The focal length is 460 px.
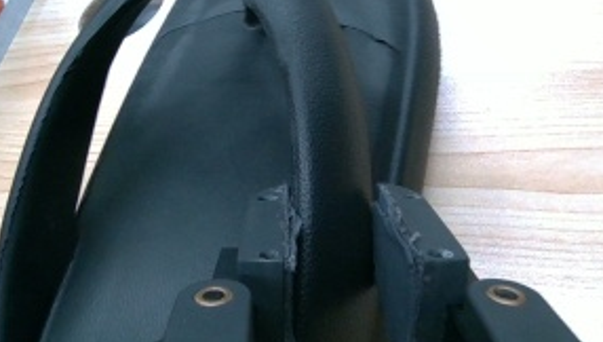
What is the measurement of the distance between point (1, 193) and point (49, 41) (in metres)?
0.096

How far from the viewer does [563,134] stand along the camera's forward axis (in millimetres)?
148

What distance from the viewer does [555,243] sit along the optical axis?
0.428ft

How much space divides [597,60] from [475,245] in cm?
8.2

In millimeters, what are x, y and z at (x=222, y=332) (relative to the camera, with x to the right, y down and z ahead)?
(-11, 22, 60)

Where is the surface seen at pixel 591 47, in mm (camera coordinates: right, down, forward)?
(101, -43, 164)

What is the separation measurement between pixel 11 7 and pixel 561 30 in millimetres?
277

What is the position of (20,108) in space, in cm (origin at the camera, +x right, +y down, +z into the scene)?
(-13.8, -3.0, 22.5)

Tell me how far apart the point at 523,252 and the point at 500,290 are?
0.236 feet

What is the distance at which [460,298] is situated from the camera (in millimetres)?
69

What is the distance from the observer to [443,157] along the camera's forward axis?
0.506ft

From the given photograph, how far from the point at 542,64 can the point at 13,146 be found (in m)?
0.225

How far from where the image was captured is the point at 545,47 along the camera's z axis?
0.552 feet

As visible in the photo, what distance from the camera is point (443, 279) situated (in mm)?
69

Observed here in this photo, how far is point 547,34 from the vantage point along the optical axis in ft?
0.562

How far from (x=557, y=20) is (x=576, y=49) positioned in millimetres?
16

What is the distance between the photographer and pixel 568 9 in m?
0.175

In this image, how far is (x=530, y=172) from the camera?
0.473 feet
